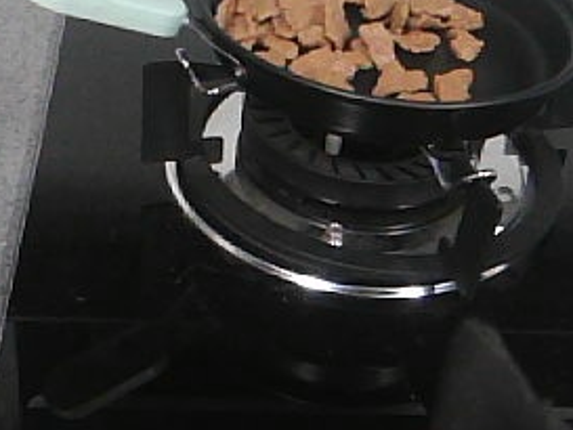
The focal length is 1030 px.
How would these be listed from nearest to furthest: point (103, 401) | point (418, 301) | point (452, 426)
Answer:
1. point (452, 426)
2. point (103, 401)
3. point (418, 301)

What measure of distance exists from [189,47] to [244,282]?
100mm

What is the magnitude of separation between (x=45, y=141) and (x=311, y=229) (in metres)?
0.142

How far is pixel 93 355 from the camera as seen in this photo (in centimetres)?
38.3

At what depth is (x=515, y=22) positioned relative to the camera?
1.537 feet

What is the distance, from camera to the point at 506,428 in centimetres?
10.4

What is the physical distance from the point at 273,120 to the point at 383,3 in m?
0.075

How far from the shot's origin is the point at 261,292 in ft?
1.369

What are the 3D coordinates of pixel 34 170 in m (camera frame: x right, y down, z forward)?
(-0.115, -0.020, 0.465)

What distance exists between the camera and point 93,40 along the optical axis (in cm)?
55.4

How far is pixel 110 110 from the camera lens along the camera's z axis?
19.92 inches

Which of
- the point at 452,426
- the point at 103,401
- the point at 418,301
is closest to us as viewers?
the point at 452,426

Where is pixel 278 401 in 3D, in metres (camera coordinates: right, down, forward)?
(-0.003, 0.068, 0.375)

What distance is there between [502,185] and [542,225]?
28 millimetres

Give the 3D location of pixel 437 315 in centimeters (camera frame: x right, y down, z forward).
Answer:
(6.0, 4.0, 41.6)

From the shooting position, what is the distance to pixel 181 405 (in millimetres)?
369

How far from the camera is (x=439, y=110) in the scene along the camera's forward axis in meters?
0.369

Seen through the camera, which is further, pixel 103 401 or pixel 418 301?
pixel 418 301

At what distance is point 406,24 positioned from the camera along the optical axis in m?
0.455

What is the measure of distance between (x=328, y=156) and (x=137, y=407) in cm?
13.4

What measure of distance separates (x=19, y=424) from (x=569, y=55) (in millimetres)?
257

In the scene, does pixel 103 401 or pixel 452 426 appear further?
pixel 103 401

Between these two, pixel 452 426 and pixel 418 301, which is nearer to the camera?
pixel 452 426
